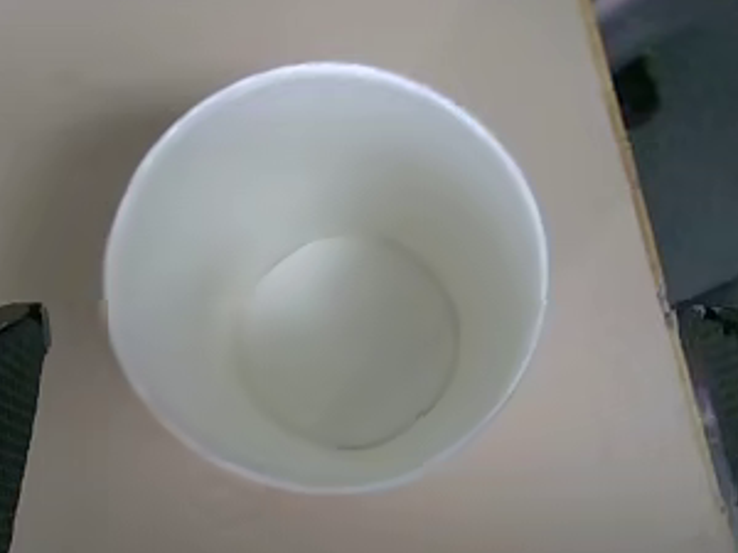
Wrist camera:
distance camera to the surface at 650,320:
240 millimetres.
depth of the surface at 166,13:
257 millimetres.
Euclidean distance the surface at 257,401 to the surface at 512,362:
93 millimetres.
camera-to-surface at 512,362 distance:
161 millimetres.
farther from lens, the surface at 399,126 or the surface at 257,401:
The surface at 257,401.
the surface at 166,13 ↔ the surface at 399,126 distance:
107 millimetres.
camera range to the surface at 594,256:
243 millimetres.
d(the surface at 650,320, the surface at 594,256):
20 millimetres.
